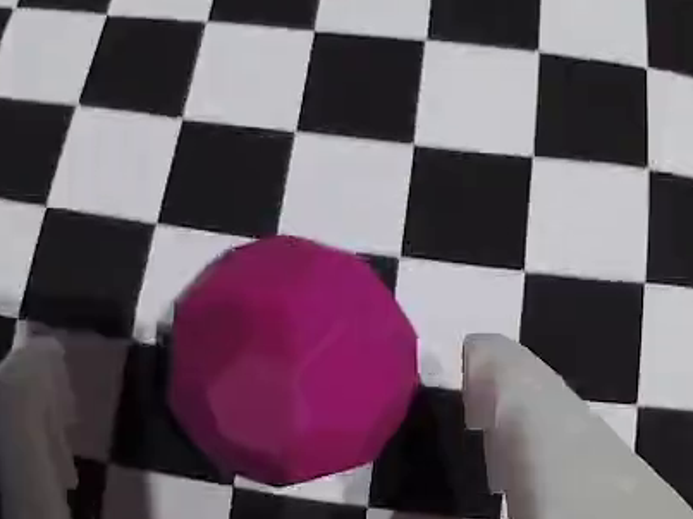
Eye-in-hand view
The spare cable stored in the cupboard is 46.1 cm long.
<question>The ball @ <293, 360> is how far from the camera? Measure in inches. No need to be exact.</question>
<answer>About 4 inches</answer>
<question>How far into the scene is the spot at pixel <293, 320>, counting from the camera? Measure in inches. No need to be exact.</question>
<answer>About 4 inches</answer>
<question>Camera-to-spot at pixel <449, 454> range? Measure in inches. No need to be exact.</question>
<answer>About 6 inches</answer>
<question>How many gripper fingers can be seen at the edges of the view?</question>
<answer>Two gripper fingers can be seen.</answer>
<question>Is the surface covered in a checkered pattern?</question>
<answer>Yes, it has a black and white checkered pattern.</answer>
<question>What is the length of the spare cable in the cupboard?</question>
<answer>46.1 cm</answer>
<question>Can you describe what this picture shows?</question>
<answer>A faceted, roundish magenta object sits on a black and white checkered surface, with pale gripper fingers on either side of it.</answer>
